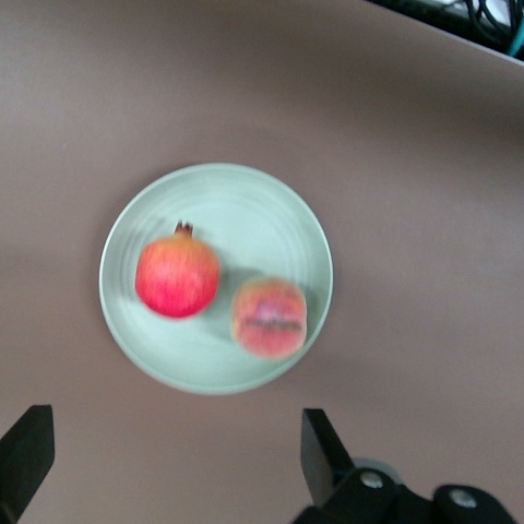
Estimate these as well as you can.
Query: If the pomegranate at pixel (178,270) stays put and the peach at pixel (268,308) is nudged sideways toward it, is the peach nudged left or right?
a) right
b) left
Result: b)
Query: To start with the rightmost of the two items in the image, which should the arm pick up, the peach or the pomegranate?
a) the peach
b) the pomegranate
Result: a)
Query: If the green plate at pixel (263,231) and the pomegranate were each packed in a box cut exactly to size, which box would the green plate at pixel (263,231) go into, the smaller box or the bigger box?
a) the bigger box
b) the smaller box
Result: a)
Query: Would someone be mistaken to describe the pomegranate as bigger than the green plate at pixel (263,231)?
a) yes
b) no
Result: a)
